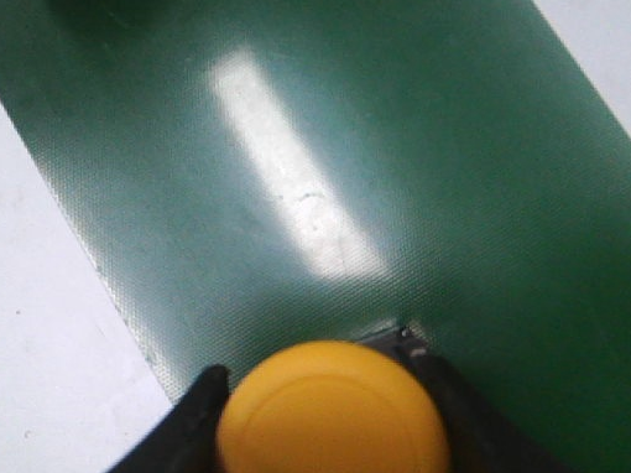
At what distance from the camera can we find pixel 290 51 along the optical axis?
0.587 ft

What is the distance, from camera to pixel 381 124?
0.573 ft

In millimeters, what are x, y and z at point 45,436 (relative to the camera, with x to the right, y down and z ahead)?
(-109, 81, 247)

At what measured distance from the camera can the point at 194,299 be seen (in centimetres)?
17.4

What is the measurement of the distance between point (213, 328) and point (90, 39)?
0.09 meters

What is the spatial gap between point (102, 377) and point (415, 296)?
0.474ft

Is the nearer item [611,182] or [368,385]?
[368,385]

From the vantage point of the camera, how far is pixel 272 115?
17.7 cm

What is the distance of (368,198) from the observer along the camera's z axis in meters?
0.17

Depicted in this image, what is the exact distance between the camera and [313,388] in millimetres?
91

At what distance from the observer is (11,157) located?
0.852 feet

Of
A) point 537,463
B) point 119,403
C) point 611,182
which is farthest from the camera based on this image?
point 119,403

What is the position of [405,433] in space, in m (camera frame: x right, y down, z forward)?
(0.013, 0.029, 0.088)

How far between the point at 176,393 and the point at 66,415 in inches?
3.99

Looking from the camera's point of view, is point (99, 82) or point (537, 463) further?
point (99, 82)

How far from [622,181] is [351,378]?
0.382ft

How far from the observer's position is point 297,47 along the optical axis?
0.587ft

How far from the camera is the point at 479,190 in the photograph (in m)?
0.17

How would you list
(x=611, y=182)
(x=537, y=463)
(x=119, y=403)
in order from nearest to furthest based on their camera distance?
(x=537, y=463) → (x=611, y=182) → (x=119, y=403)

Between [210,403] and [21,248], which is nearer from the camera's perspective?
[210,403]

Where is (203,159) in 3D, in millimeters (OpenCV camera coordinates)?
(-33, -22, 177)

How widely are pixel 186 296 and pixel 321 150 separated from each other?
0.187ft
